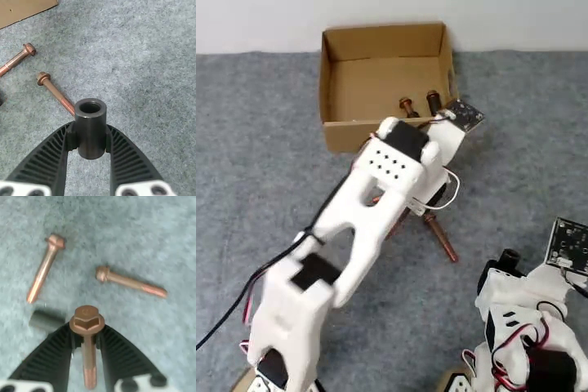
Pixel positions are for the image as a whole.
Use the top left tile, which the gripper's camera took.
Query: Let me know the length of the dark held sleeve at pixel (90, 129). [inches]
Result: 1.6 in
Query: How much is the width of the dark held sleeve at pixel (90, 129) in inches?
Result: 0.8 in
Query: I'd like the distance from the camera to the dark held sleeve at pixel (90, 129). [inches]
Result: 4.3 in
